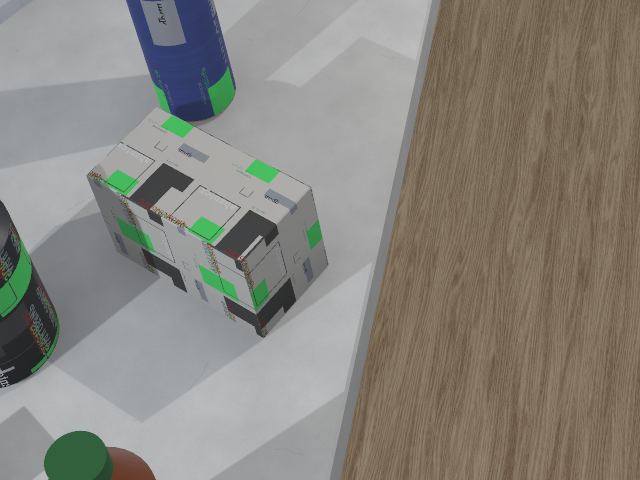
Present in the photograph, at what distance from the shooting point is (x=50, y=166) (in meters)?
1.005

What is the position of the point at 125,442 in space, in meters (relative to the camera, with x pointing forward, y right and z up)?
(0.866, -0.112, -0.116)

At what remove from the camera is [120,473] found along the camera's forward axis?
720 millimetres

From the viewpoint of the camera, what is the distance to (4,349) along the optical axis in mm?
871

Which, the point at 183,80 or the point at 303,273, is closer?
the point at 303,273

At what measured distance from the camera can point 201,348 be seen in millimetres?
899

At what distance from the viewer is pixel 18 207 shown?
98.7 cm

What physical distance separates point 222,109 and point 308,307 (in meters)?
0.172

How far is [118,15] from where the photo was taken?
1.085 metres

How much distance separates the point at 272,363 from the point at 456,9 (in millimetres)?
1515

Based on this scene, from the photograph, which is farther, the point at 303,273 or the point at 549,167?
the point at 549,167

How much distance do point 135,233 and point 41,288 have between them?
2.56 inches

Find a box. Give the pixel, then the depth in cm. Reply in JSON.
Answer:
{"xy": [210, 220], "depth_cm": 85.7}

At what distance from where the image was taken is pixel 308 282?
35.87 inches

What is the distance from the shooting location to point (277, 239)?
858 mm

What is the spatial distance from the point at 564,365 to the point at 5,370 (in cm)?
114.0

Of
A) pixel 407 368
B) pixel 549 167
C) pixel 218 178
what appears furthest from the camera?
pixel 549 167

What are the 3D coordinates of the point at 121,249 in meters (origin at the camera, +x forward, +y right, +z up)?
(0.943, -0.124, -0.006)
